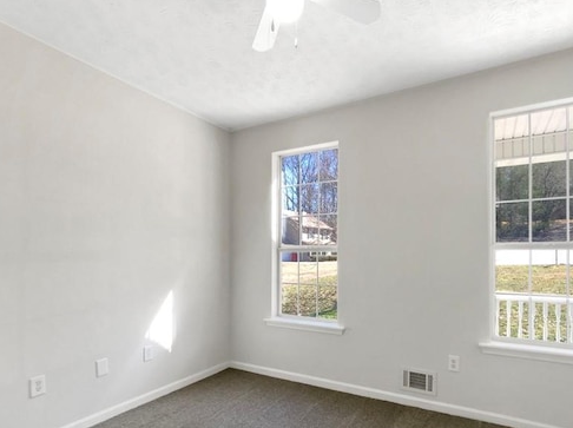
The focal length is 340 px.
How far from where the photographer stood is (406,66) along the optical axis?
8.29 feet

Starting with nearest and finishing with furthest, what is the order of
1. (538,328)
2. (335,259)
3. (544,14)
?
(544,14), (538,328), (335,259)

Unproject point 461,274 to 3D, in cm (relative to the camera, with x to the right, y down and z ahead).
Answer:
(133, 46, 248)

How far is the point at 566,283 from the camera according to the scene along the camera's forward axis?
2.25 meters

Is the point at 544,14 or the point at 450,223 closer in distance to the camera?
the point at 544,14

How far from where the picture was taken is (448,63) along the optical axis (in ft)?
8.07

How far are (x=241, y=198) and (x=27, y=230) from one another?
75.1 inches

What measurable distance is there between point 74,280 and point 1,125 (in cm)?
103

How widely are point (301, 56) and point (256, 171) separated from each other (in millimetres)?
1450

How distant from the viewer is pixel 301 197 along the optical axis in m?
3.53

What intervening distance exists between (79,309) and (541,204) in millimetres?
3368

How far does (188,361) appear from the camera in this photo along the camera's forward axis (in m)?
3.23

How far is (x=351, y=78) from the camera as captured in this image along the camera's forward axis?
2716 mm

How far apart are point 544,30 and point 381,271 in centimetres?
193

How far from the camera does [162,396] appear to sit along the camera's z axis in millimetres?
2924

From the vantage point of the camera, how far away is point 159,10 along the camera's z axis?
6.72 ft

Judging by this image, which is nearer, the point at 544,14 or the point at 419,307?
the point at 544,14

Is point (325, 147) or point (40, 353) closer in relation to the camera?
point (40, 353)

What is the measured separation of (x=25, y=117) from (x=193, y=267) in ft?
5.62

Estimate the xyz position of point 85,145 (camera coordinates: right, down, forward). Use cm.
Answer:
(-143, -48, 259)

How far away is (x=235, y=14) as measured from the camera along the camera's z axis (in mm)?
2062

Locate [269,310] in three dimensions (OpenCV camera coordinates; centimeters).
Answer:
(-17, 100, 347)

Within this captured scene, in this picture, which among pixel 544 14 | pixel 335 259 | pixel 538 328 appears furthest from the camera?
pixel 335 259
